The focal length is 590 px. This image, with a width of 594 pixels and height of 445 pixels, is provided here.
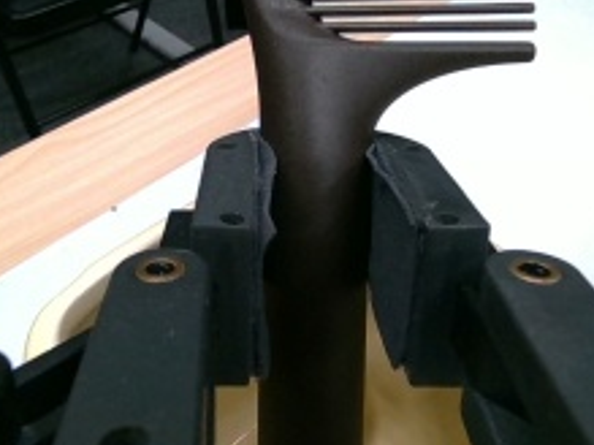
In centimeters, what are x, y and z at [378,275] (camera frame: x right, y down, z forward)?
(1.3, 0.9, 10.0)

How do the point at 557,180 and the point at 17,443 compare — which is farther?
the point at 557,180

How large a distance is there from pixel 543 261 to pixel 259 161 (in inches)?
1.81

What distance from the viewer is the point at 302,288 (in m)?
0.103

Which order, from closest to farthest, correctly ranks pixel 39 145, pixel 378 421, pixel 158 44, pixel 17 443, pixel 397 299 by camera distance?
pixel 17 443
pixel 397 299
pixel 378 421
pixel 39 145
pixel 158 44

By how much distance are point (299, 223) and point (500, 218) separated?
20.0cm

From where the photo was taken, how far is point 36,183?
31.7 cm

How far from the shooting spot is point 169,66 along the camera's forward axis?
4.613ft

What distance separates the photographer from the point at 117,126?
35.4 centimetres

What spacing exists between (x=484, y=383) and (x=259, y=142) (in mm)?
54

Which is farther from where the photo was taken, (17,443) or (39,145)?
(39,145)

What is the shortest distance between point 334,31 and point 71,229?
231mm

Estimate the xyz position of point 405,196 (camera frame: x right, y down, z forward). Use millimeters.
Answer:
(16, -4, 88)

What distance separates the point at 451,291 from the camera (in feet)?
0.273

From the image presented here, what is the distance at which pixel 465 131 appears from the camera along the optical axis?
32.0 centimetres

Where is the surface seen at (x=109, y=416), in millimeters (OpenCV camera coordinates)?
(-17, 17, 53)

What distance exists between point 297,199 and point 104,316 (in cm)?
4.4

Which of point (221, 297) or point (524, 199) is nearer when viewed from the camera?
point (221, 297)

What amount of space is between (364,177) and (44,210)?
0.247m

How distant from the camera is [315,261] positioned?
103 mm

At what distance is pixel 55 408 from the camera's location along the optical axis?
0.235 ft

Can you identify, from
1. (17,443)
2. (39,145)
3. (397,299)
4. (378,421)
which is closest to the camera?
(17,443)

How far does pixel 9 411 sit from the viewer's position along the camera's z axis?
62 mm
